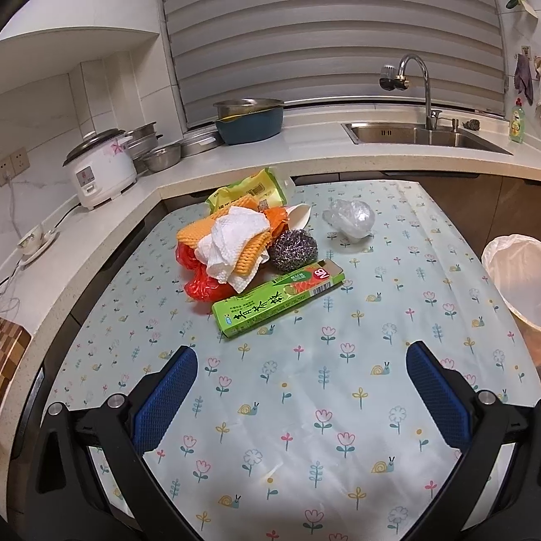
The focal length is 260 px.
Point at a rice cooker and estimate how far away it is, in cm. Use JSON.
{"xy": [98, 166], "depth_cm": 56.7}
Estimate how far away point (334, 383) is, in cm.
23.1
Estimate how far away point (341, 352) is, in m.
0.257
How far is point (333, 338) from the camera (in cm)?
27.2
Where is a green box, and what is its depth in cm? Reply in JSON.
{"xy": [241, 312], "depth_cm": 29.3}
